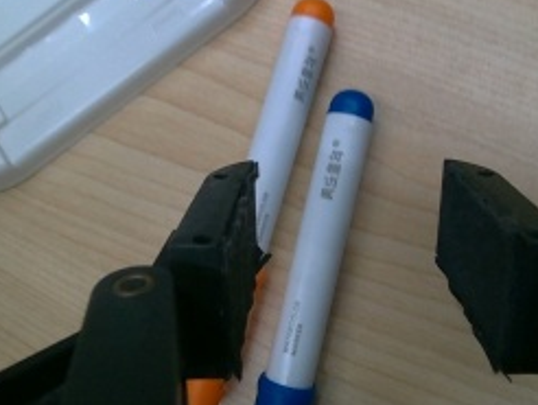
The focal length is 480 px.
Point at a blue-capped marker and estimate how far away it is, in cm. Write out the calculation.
Pixel: (329, 220)
Edge pixels: (293, 255), (338, 265)
Apparent size = sqrt((338 - 293)**2 + (265 - 255)**2) = 46 px
Real size ~ 1.4 cm
Depth = focal length * real size / apparent size = 480 * 1.4 / 46 = 14.6 cm
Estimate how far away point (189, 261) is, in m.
0.070
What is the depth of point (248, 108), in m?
0.165
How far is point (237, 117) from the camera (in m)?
0.165
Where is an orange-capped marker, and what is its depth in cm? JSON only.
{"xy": [296, 88], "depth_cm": 15.0}
